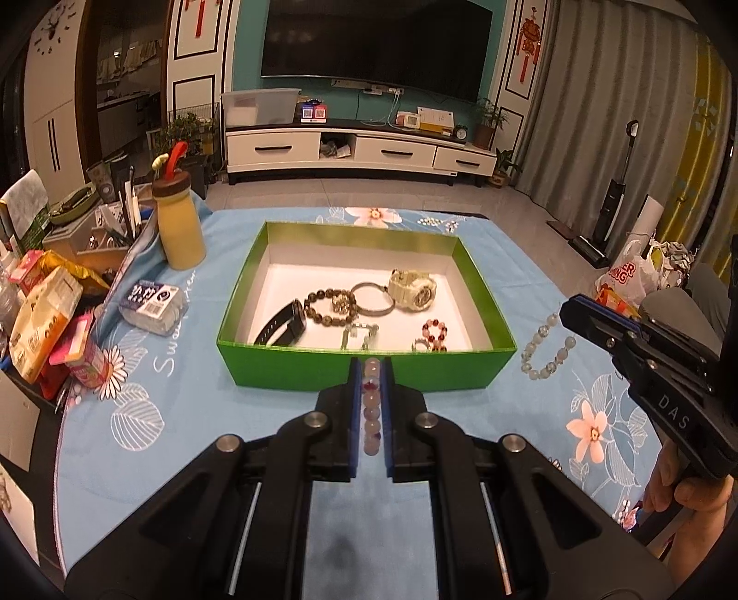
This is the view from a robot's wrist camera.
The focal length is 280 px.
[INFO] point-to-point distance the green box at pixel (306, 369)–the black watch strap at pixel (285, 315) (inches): 3.6
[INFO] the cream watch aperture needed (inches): 2.5
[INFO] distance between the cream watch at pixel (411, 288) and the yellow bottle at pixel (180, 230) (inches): 13.1
